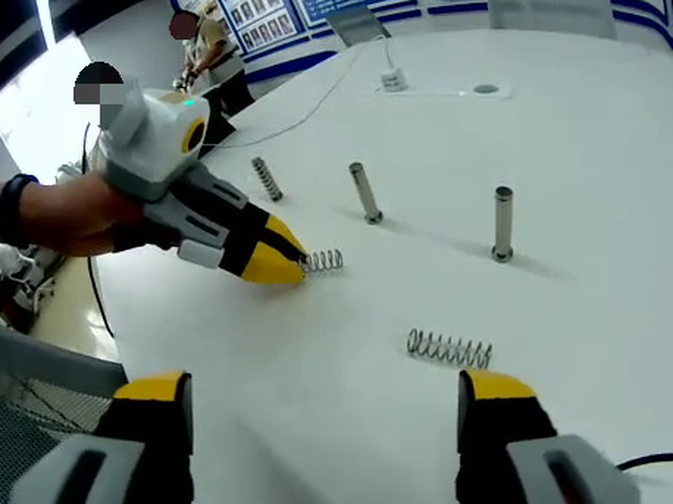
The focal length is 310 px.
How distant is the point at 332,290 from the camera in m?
0.24

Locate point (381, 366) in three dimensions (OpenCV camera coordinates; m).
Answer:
(0.028, 0.071, 0.182)

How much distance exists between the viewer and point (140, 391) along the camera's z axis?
0.236 feet

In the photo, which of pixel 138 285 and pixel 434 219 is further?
pixel 138 285

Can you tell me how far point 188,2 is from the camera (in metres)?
2.79

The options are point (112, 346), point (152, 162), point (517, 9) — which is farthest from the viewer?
point (112, 346)

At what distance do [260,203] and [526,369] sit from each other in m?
0.33

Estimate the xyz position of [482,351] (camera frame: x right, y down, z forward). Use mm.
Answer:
(85, 59, 160)

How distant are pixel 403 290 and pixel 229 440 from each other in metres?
0.16

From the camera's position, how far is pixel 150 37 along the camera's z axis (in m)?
3.03

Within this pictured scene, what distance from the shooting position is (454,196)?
262mm

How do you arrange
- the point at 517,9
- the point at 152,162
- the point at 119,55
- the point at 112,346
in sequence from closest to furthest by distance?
the point at 152,162, the point at 517,9, the point at 112,346, the point at 119,55

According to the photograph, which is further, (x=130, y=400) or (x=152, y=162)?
(x=152, y=162)

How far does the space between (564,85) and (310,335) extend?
506 mm

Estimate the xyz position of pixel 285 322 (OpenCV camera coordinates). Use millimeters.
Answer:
(-39, 55, 232)

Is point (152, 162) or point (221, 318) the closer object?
point (152, 162)

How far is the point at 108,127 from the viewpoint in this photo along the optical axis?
5.26 inches

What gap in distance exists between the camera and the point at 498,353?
158mm

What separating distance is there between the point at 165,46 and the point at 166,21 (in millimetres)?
435

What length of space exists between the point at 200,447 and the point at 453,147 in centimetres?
37.0

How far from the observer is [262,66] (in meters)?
3.10

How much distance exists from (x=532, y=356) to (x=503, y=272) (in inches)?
2.59

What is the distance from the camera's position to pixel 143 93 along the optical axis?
0.502 feet
